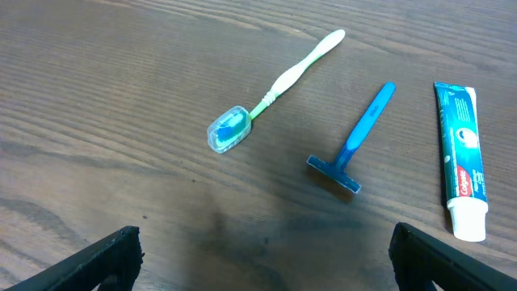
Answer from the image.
To be level with the teal Colgate toothpaste tube @ 467,205, the gripper must still advance 6 centimeters.
To grasp the teal Colgate toothpaste tube @ 467,205, the jaws have to slide right.
The green toothbrush @ 229,129 is located 11 centimeters from the end effector's fingertips.
